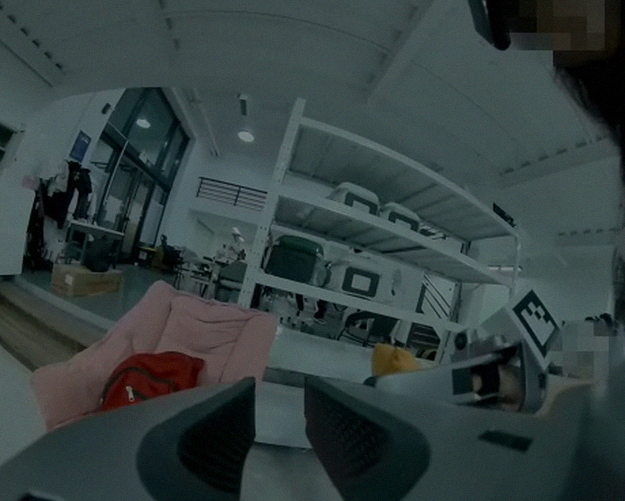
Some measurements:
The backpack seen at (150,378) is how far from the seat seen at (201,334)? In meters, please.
0.31 m

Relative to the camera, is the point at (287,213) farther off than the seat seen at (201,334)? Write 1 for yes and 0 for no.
1

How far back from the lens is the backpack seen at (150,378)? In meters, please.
0.41 m

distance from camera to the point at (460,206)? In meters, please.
1.35 m

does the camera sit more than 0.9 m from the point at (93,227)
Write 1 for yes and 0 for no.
1

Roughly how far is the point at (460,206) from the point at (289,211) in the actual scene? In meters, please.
1.20 m

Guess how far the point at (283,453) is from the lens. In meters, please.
0.80 m

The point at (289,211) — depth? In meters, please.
1.25 m

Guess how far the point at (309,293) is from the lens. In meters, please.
0.92 m

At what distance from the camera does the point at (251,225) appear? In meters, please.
5.99 m

